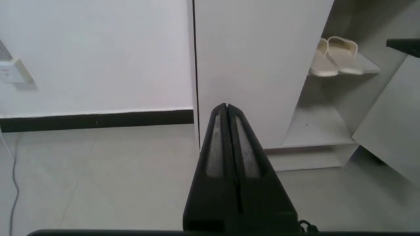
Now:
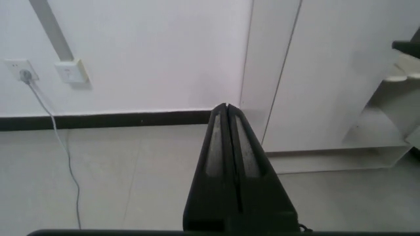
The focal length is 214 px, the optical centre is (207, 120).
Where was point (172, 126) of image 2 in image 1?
[126, 128]
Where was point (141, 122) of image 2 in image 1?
[93, 124]
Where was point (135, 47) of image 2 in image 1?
[74, 47]
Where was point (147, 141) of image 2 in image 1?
[99, 143]
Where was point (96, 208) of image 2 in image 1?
[34, 212]
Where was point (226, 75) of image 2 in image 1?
[173, 74]
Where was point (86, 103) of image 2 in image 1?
[34, 105]
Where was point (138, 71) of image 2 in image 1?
[81, 71]
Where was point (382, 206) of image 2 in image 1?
[331, 206]
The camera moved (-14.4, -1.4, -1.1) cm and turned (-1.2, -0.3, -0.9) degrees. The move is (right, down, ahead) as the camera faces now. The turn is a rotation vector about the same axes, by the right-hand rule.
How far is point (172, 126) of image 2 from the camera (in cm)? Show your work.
Same point in image 1: (126, 128)
Lens distortion: small
Without the rotation = (126, 128) rotated by (1.2, 0.3, 0.9) degrees = (127, 122)
Shift in x = 127 - 172 = -45 px
Pixels from centre = 127 - 207 = -80 px
Depth = (focal length * move right - pixels from centre * move ahead) / shift = (214 * (-14.4) - (-80) * (-1.1)) / (-45) = (-3081.6 - 88) / (-45) = -3169.6 / (-45) = 70.4 cm
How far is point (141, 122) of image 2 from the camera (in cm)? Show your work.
Same point in image 1: (93, 124)
Lens distortion: small
Without the rotation = (93, 124) rotated by (1.2, 0.3, 0.9) degrees = (94, 118)
Shift in x = 94 - 141 = -47 px
Pixels from centre = 94 - 207 = -113 px
Depth = (focal length * move right - pixels from centre * move ahead) / shift = (214 * (-14.4) - (-113) * (-1.1)) / (-47) = (-3081.6 - 124.3) / (-47) = -3205.9 / (-47) = 68.2 cm
